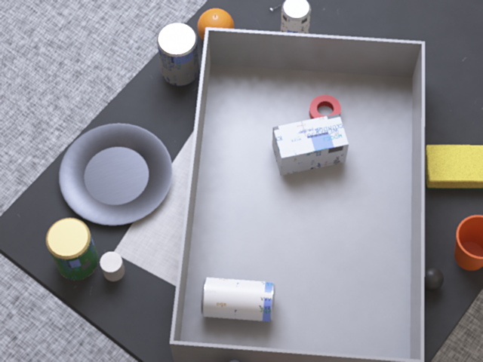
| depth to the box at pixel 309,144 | 5.9ft |
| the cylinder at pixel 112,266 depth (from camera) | 5.7ft |
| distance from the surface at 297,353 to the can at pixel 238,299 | 0.5ft |
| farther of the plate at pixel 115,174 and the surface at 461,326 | the surface at 461,326 |
